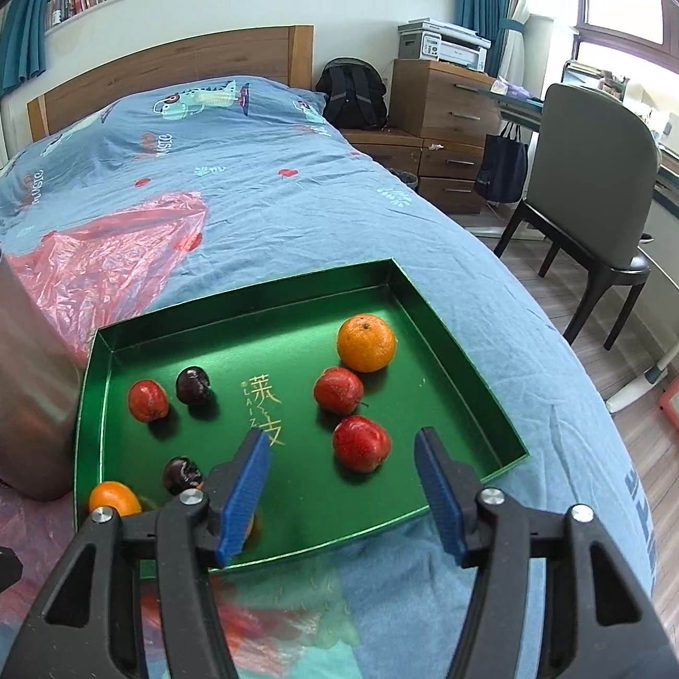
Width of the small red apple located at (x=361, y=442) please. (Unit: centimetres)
Just about 3.6 cm.
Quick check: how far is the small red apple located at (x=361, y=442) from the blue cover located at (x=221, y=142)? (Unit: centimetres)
100.9 cm or so.
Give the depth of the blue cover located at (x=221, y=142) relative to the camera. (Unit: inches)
That's 31.5 in.
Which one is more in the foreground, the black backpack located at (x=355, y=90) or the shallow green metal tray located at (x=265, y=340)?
Closer: the shallow green metal tray
